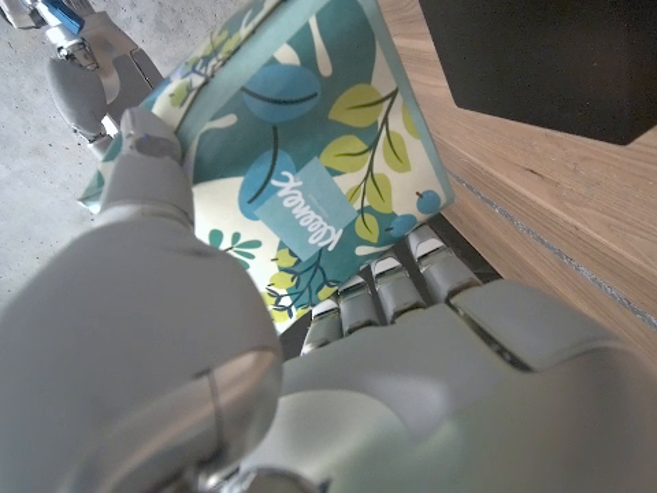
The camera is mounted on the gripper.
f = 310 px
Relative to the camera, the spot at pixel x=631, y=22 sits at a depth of 11 cm.
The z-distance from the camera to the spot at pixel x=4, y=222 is 93 cm.
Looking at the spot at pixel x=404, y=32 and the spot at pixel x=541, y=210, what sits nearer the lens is the spot at pixel x=541, y=210.
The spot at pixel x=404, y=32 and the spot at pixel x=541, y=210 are 34 cm apart.
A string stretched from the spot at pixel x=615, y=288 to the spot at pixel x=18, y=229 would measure 135 cm.
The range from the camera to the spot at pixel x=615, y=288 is 33 cm.
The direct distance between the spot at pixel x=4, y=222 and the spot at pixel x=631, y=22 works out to 130 cm.
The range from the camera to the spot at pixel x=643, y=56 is 12 cm.
